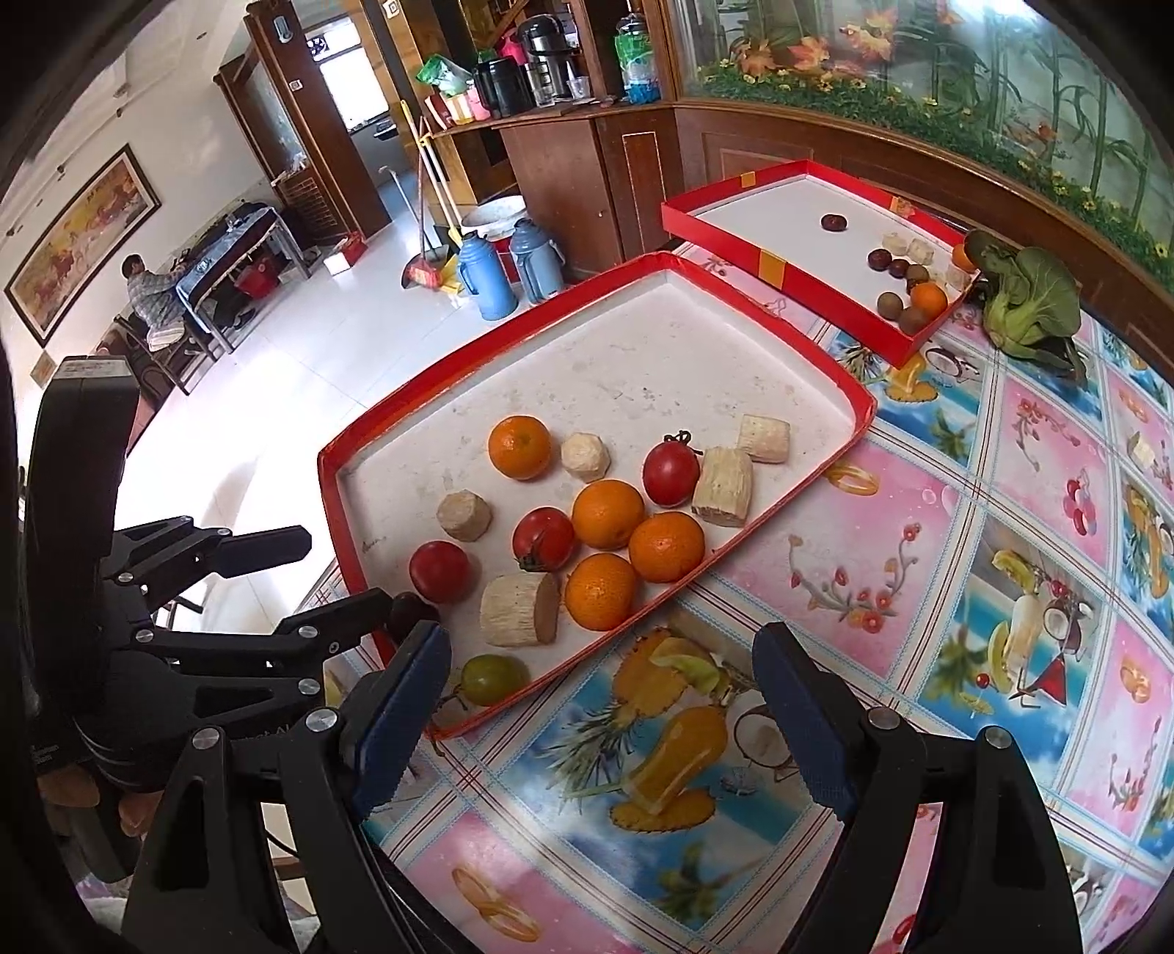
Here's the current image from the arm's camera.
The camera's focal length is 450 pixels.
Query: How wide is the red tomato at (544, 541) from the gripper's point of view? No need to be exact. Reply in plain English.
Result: The width across the red tomato at (544, 541) works out to 3 cm.
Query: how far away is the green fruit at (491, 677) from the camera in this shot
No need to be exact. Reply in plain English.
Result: The depth of the green fruit at (491, 677) is 19 cm.
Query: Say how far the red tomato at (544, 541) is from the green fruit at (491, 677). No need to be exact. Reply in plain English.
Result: The vector from the red tomato at (544, 541) to the green fruit at (491, 677) has a length of 7 cm.
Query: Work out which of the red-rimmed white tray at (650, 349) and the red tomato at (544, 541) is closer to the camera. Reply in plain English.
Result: Looking at the red-rimmed white tray at (650, 349) and the red tomato at (544, 541), the camera sits closer to the red tomato.
